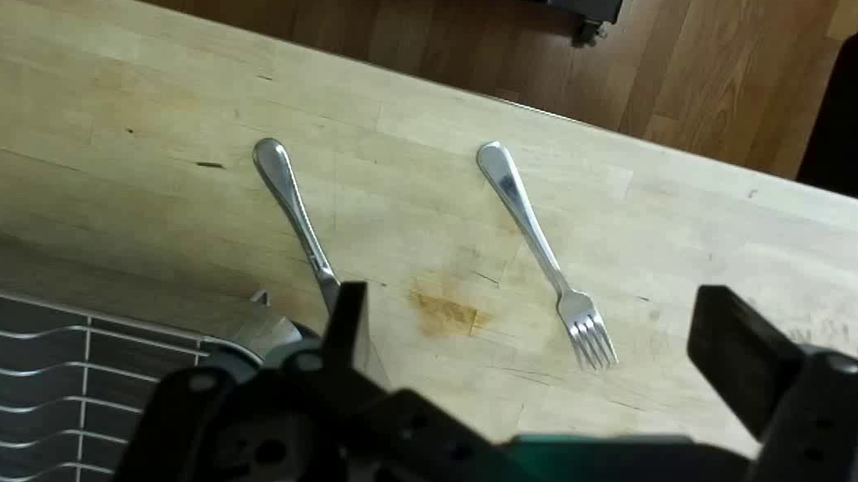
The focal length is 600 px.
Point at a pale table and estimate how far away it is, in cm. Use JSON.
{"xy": [157, 195], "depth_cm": 48.2}
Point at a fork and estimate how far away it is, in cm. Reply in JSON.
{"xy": [543, 255], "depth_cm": 46.8}
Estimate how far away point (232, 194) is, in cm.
47.7
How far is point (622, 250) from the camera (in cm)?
46.3
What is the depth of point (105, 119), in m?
0.470
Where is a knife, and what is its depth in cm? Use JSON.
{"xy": [298, 213], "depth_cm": 47.2}
